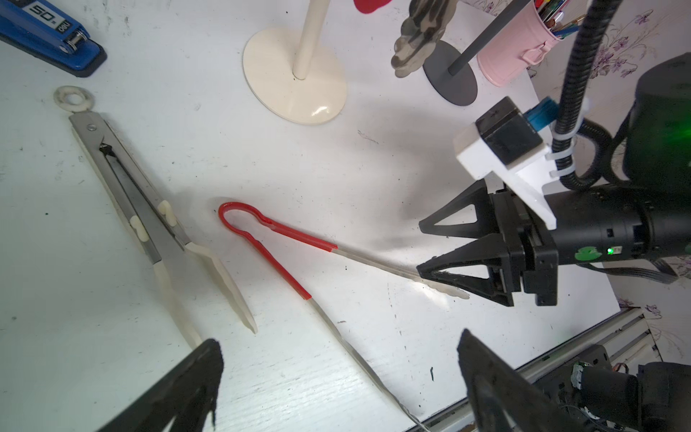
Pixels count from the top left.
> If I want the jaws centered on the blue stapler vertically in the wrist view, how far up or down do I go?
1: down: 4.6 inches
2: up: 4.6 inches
2
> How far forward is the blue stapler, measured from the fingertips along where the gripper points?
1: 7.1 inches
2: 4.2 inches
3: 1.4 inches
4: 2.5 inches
1
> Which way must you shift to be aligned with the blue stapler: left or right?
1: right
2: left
2
